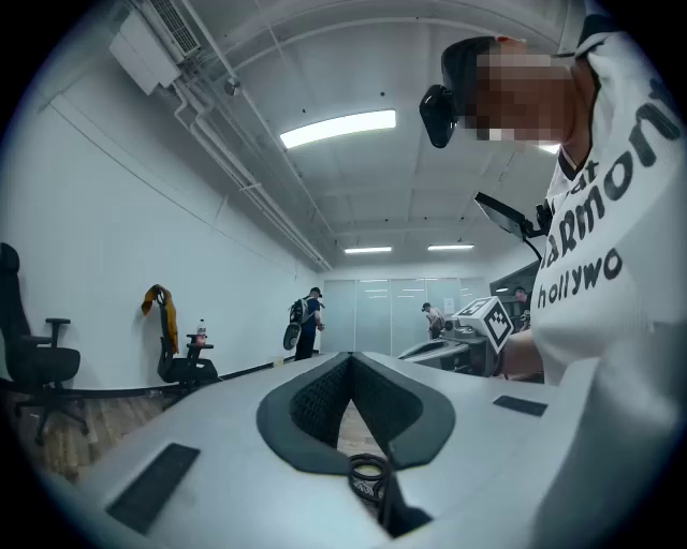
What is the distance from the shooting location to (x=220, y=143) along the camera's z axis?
49.08 inches

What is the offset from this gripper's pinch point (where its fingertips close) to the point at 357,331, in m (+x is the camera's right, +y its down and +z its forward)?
(0.293, 1.652, 4.445)

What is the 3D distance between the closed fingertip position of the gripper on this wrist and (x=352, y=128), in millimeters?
1935

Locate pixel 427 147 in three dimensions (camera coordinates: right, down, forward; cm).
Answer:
(136.7, -216.1, 219.1)

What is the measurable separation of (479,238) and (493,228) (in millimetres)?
552

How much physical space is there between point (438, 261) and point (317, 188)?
4005 mm

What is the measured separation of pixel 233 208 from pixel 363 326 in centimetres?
419.3

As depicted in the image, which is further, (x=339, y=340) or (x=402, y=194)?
(x=339, y=340)

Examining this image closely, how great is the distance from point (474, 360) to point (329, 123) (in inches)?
77.88

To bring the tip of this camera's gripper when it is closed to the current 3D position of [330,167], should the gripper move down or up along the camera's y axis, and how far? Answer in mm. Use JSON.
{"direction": "up", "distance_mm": 2052}

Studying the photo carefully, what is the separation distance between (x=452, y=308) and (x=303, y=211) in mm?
4690

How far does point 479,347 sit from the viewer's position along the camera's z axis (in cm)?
18.8

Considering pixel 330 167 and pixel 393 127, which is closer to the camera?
pixel 393 127

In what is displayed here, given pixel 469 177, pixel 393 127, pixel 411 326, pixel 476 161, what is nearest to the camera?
pixel 393 127

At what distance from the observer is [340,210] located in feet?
12.83

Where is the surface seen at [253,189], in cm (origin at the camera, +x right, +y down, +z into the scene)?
(-139.1, -125.4, 205.4)

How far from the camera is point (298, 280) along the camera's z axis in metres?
4.18

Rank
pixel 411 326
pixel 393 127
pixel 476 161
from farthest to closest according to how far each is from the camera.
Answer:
pixel 411 326
pixel 476 161
pixel 393 127

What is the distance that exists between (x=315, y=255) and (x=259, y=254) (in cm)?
167.9

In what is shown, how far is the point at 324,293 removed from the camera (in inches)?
205.70

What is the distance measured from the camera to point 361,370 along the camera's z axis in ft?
0.31

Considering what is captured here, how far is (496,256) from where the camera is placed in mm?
4032

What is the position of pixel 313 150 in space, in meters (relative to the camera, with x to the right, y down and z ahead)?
(-0.579, -2.120, 2.371)

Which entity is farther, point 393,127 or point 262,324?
point 262,324

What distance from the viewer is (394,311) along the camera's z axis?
4475 millimetres

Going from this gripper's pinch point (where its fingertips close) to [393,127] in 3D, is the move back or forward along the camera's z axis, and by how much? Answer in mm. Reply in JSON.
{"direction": "forward", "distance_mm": 1160}

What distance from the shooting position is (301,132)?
133.4 cm
